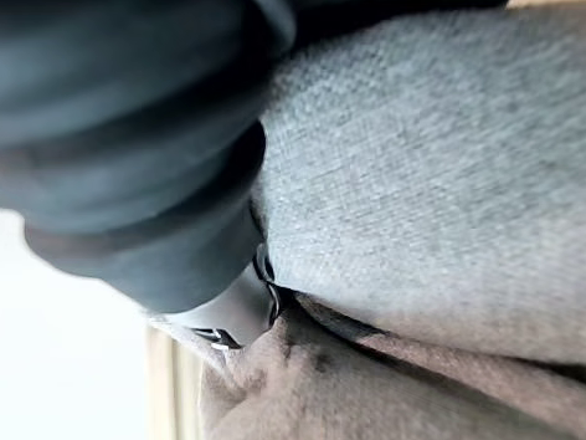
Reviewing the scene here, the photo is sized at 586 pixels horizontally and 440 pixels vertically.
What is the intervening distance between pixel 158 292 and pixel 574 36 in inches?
3.31

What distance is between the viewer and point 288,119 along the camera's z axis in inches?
2.83

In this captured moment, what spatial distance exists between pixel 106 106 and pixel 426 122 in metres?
0.05

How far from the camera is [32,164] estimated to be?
5.1cm

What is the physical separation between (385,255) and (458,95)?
0.03 meters

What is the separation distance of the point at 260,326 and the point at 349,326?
2.2 centimetres

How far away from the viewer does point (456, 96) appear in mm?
68

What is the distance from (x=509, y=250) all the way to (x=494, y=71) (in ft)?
0.11

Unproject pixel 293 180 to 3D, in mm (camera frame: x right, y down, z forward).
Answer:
(0, -7, 72)

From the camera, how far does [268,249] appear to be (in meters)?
0.08

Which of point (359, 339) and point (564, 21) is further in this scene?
point (359, 339)

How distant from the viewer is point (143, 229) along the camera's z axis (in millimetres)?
63

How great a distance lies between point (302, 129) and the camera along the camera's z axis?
72 millimetres

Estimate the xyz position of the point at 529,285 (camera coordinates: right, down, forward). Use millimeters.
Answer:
(47, 13, 74)

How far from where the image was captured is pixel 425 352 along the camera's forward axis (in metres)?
0.08

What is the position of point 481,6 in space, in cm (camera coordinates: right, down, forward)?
(3.3, -3.8, 6.7)

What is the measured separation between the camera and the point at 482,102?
67 mm

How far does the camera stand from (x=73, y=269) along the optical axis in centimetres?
6.3
